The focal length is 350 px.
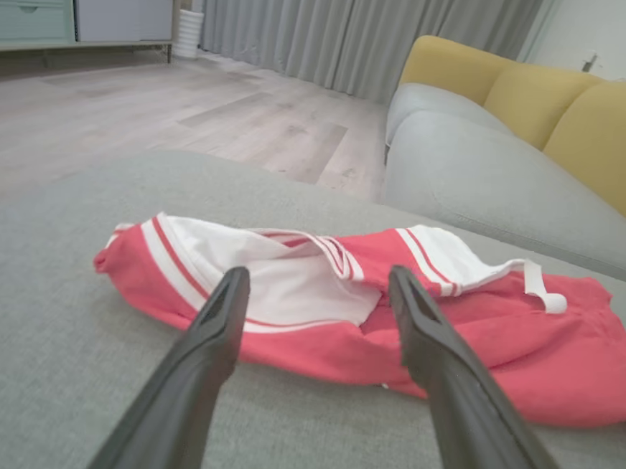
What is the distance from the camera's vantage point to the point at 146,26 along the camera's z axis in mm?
2292

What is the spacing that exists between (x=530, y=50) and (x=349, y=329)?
3582 millimetres

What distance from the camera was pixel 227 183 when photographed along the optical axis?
0.41m

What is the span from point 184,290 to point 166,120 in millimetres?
1646

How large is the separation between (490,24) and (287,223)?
3685 mm

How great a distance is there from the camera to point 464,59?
8.117ft

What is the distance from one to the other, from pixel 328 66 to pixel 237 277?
12.524 feet

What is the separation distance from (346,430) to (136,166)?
0.36 meters

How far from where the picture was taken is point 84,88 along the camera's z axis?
68.16 inches

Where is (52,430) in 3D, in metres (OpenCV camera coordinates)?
(-0.125, 0.094, 0.160)

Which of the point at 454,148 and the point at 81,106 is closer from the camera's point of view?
the point at 454,148

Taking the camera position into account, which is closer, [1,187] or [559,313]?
[559,313]

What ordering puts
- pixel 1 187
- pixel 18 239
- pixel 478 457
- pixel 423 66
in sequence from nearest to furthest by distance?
pixel 478 457, pixel 18 239, pixel 1 187, pixel 423 66

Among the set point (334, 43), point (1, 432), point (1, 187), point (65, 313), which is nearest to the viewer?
point (1, 432)

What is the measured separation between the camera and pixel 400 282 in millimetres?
97

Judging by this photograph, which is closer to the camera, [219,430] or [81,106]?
[219,430]

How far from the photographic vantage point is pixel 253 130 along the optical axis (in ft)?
5.94

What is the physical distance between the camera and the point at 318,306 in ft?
0.76

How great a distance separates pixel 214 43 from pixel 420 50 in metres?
2.17

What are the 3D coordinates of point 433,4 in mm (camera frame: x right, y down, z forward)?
(1073, -2043, 3126)

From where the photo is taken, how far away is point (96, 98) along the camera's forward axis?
1656 millimetres

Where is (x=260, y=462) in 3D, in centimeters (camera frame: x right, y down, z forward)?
(-2.6, 11.3, 16.7)

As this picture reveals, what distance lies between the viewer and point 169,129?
154.6 cm
